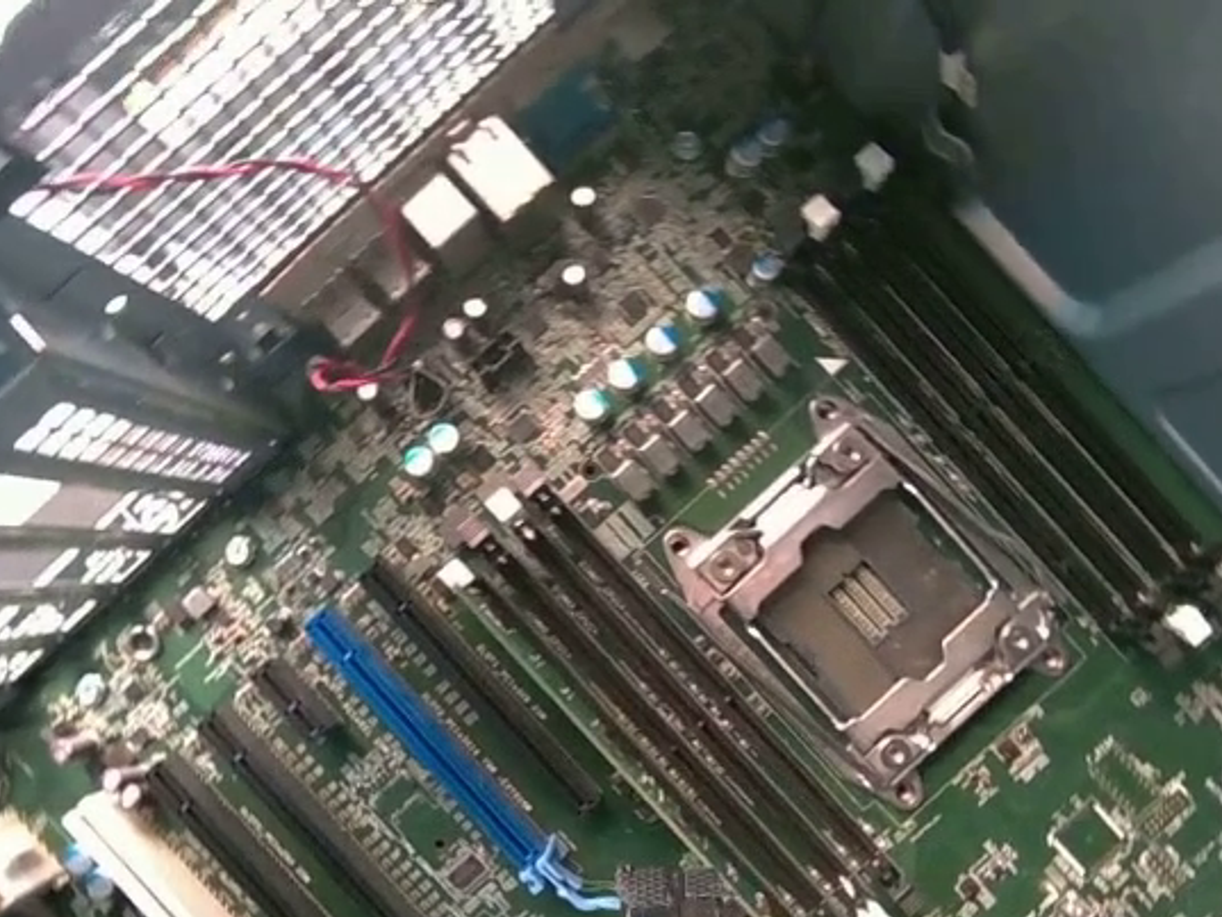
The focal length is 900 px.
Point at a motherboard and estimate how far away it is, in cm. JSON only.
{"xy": [747, 579], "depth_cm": 24.5}
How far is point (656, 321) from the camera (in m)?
0.26
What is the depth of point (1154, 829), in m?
0.25
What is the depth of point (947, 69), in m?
0.21
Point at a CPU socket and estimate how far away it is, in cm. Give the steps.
Position in the image: (888, 608)
Edge pixels: (767, 492), (981, 706)
Size in the image = sqrt((981 - 767)^2 + (706 - 492)^2) = 303 px
Physical size: about 8.4 cm
Depth = focal length * physical size / size in the image = 900 * 8.4 / 303 = 25.0 cm
